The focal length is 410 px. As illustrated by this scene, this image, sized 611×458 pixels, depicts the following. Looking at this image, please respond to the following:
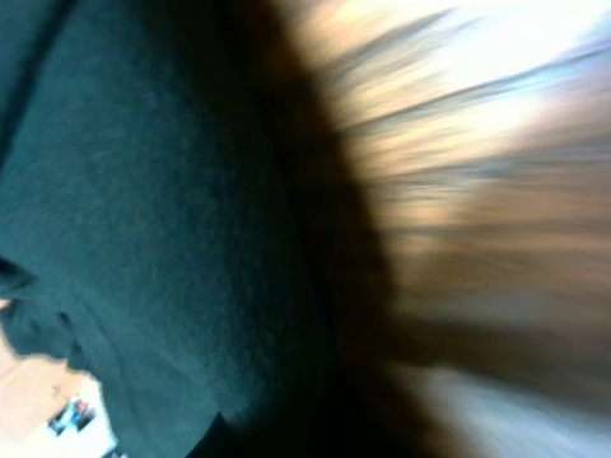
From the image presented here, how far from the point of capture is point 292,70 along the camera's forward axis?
6.4 centimetres

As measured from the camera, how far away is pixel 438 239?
65mm

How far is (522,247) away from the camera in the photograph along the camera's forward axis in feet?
0.188

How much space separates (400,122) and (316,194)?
2.3cm

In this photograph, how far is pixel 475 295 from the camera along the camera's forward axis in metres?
0.067

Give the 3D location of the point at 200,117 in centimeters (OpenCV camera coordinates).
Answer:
(-1.6, -1.7, 6.1)

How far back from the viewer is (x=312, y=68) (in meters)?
0.062

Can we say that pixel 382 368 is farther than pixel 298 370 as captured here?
Yes

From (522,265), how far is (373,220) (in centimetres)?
2.3

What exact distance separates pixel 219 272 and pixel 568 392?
57 mm

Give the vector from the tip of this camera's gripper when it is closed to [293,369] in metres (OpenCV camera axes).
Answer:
(0.004, -0.010, -0.024)

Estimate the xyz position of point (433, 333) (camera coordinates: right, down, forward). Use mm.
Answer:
(23, 19, 77)

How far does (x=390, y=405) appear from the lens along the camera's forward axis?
0.329 feet

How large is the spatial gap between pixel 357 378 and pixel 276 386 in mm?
39

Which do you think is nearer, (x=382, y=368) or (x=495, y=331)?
(x=495, y=331)

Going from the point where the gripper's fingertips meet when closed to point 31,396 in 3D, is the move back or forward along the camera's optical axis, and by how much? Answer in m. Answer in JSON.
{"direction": "forward", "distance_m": 0.800}

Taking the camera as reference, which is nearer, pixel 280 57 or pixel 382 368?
pixel 280 57

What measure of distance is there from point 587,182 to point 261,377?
53mm

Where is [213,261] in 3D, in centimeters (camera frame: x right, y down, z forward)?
(-1.4, 0.5, 6.4)

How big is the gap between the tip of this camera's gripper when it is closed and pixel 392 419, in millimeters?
31

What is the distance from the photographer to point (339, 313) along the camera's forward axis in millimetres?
92

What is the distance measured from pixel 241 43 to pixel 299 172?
0.024m

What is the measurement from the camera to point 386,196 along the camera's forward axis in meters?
0.067

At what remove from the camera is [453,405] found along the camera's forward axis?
3.35 inches
